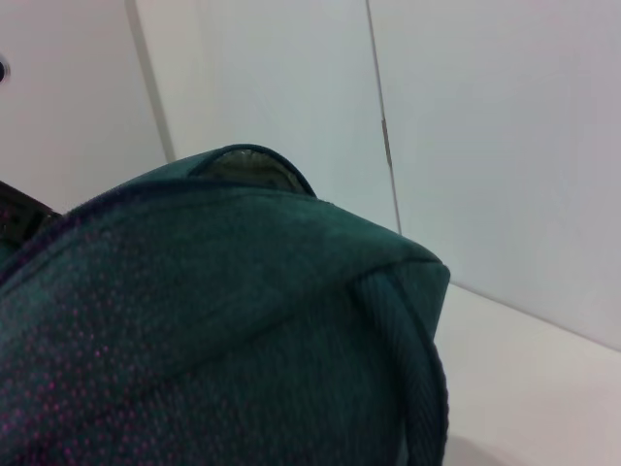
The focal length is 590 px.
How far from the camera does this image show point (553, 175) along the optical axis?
0.386 metres

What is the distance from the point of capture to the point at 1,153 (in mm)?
1116

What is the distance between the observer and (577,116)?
355 mm

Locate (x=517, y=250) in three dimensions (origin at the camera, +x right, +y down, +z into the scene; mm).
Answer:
(150, 12, 442)

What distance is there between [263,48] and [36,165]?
0.665 m

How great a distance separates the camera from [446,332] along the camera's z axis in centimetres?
48.7

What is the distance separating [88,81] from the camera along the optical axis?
3.694 feet

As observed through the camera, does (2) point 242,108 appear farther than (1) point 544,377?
Yes

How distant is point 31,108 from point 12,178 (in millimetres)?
140

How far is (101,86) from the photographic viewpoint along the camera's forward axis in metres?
1.136

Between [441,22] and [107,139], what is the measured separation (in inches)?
35.55

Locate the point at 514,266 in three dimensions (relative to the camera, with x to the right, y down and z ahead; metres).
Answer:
(0.151, 0.024, 0.452)

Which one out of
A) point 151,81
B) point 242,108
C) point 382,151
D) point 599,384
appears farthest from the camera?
point 151,81

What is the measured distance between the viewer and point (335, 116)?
605 mm

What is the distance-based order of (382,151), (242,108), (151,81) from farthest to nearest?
(151,81) → (242,108) → (382,151)

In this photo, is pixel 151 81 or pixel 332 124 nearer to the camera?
pixel 332 124

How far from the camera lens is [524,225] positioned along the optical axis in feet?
1.396

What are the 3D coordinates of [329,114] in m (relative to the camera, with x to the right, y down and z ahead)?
(0.013, -0.126, 0.614)

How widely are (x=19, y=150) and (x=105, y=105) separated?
0.590 ft

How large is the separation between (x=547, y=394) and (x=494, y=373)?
42 millimetres

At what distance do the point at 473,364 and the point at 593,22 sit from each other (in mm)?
245

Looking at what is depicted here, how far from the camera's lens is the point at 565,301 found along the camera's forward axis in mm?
423

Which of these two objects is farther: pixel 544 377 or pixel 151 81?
pixel 151 81
